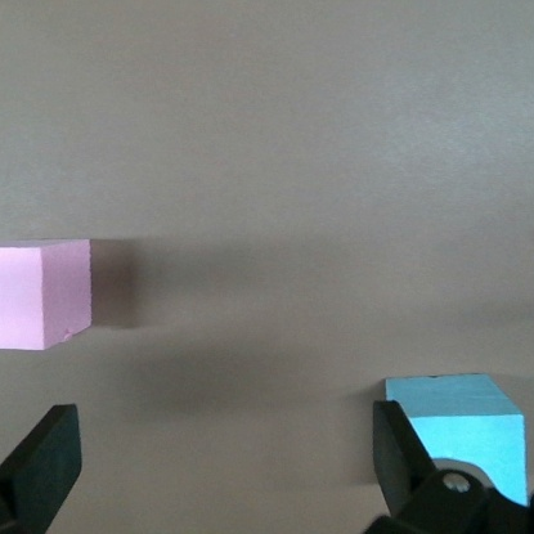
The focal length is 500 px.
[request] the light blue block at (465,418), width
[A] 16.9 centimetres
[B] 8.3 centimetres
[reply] [B]
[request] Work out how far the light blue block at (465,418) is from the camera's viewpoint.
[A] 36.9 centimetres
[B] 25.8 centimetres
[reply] [B]
